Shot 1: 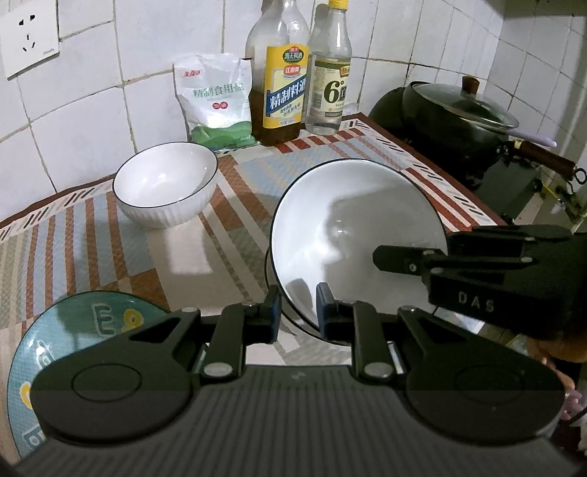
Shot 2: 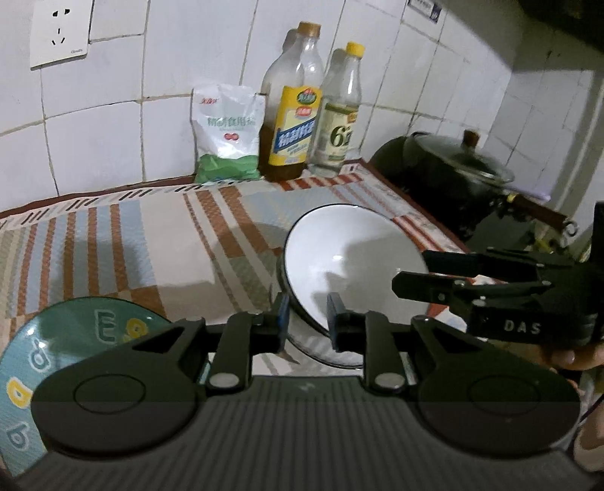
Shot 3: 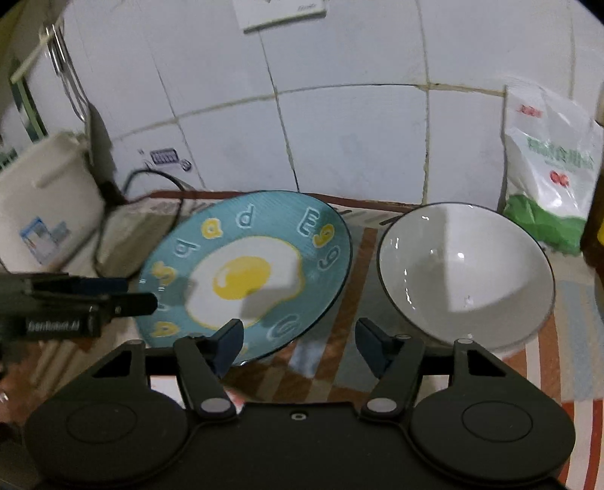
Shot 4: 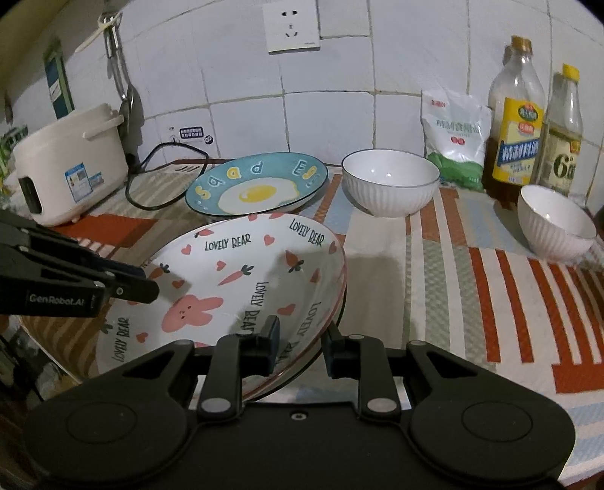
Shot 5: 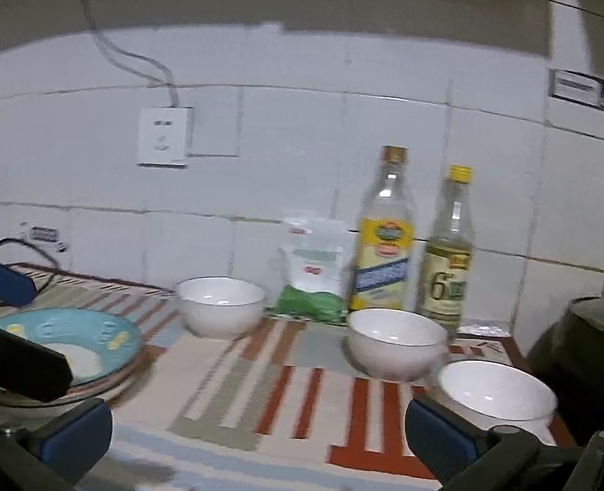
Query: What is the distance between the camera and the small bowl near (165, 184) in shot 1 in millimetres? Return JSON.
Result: {"result_mm": 306}
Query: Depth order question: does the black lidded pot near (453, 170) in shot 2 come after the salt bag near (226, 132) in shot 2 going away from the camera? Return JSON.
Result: {"result": true}
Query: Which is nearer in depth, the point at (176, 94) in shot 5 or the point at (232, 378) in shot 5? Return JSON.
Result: {"result": "point at (232, 378) in shot 5"}
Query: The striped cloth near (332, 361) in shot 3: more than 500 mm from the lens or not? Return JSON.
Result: {"result": false}
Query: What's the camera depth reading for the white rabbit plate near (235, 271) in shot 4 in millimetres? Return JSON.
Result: {"result_mm": 237}
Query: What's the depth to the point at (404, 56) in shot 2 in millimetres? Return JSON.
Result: {"result_mm": 489}
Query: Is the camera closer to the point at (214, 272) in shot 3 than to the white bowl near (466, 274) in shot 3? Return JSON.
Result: {"result": false}
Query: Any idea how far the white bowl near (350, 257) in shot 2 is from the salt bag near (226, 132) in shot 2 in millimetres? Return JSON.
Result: {"result_mm": 279}
